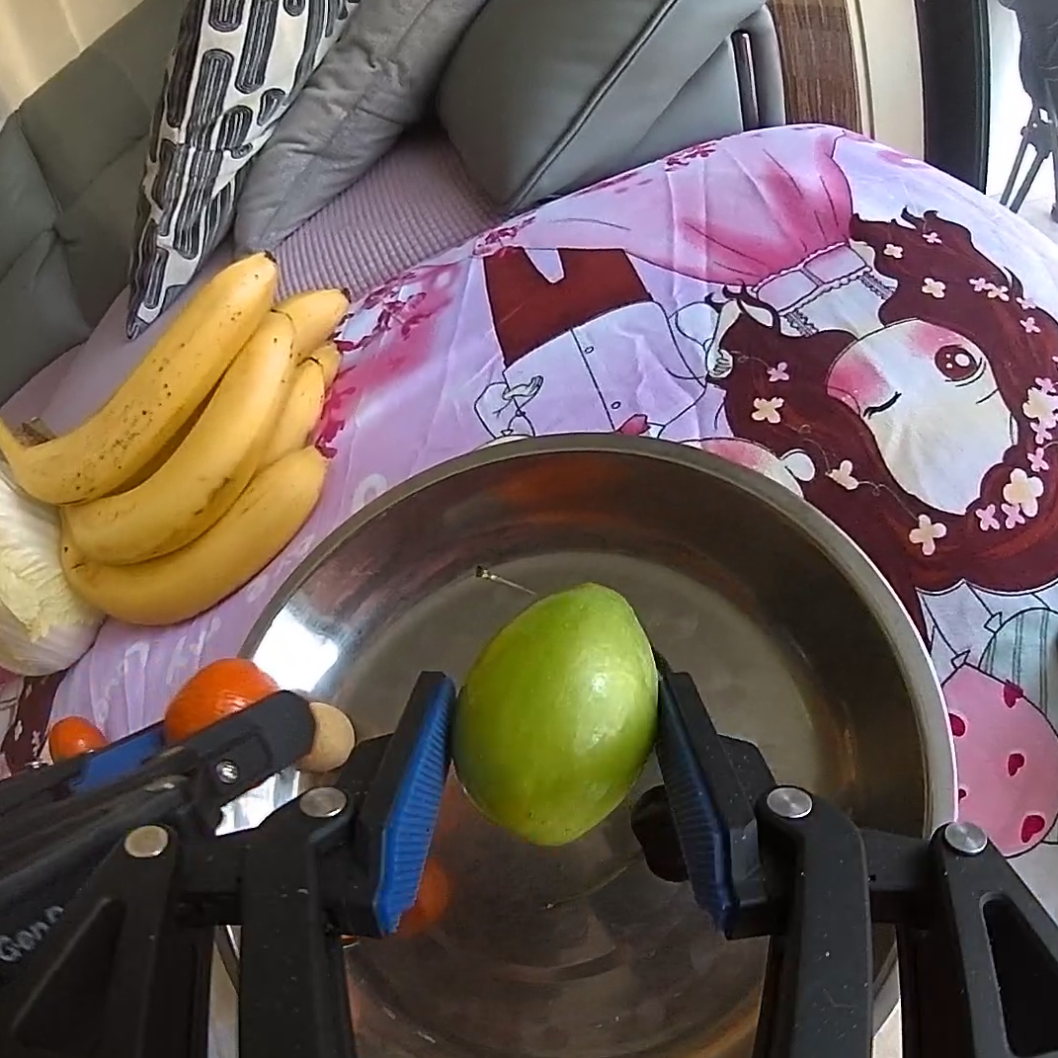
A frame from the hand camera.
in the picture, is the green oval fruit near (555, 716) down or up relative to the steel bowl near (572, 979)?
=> up
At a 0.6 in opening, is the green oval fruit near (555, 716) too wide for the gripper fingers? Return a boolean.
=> true
